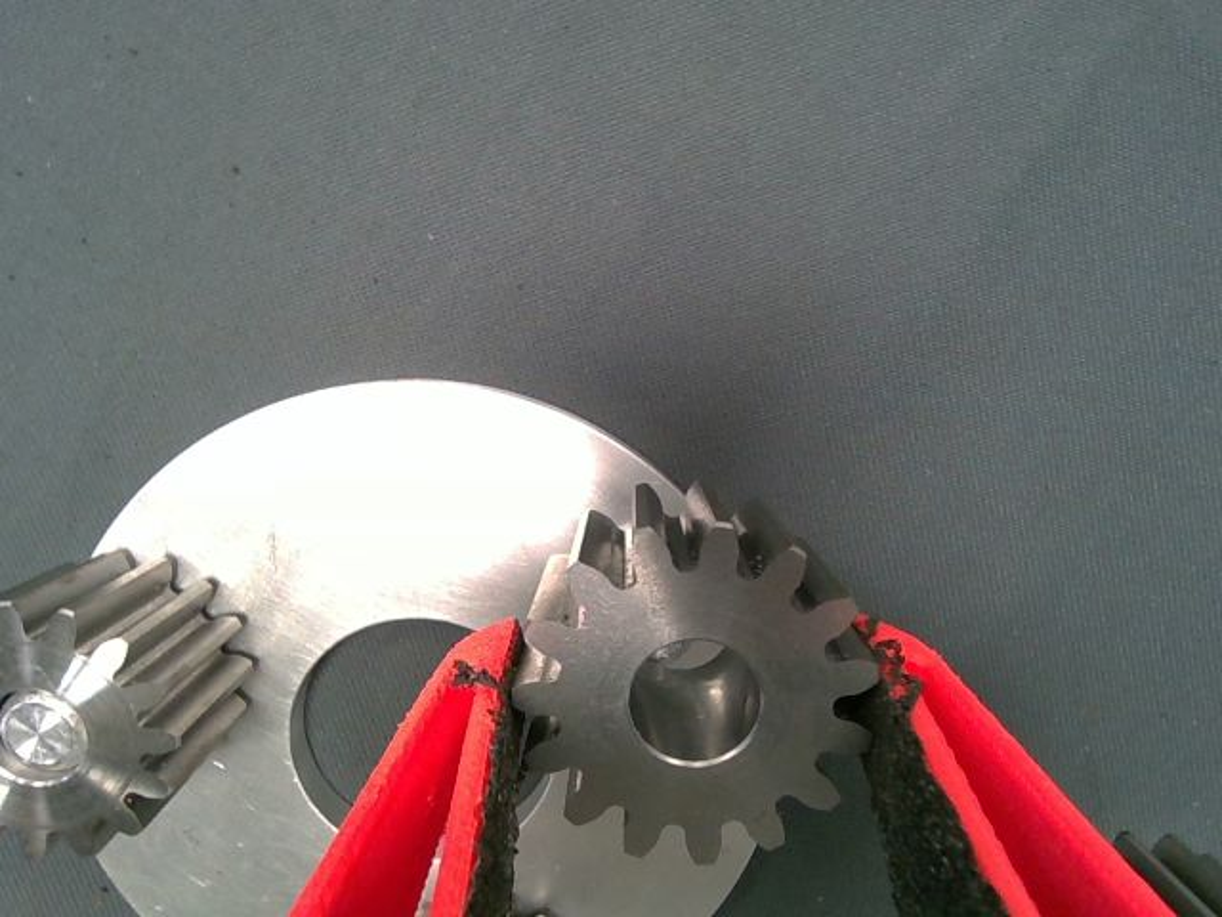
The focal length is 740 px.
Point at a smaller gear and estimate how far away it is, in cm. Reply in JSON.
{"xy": [121, 679], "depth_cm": 10.8}
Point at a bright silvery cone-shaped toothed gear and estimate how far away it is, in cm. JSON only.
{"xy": [694, 673], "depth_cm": 9.2}
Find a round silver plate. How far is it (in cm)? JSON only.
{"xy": [354, 507], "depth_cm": 13.0}
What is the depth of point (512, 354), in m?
0.134
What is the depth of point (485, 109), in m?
0.127
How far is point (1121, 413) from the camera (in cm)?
14.2
